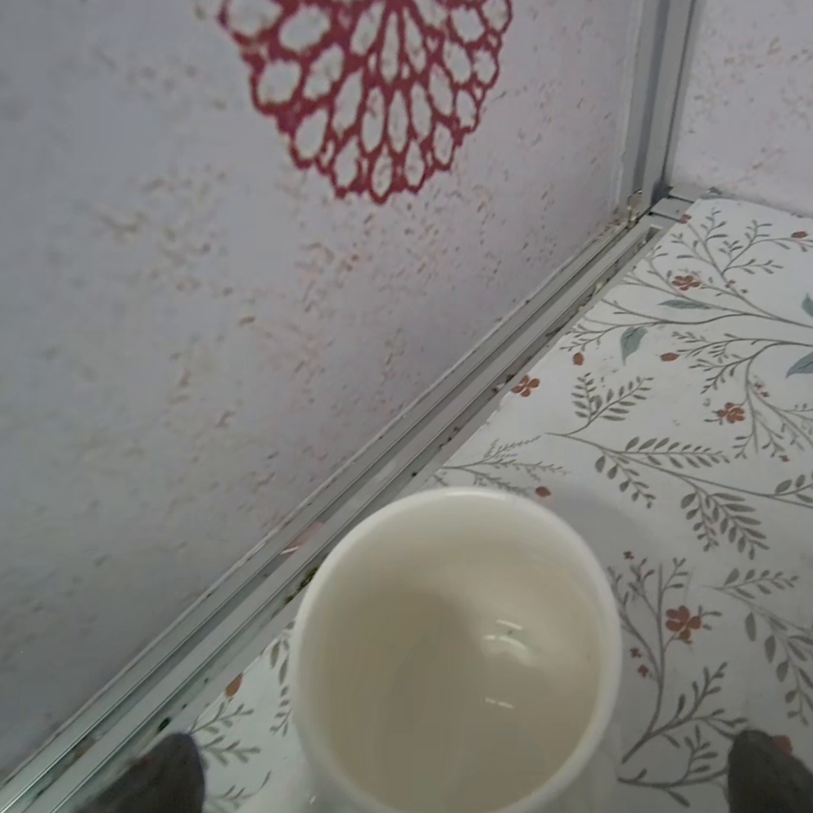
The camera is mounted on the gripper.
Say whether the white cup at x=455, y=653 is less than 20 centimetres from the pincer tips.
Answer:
Yep.
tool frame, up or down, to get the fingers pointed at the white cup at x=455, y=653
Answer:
Down.
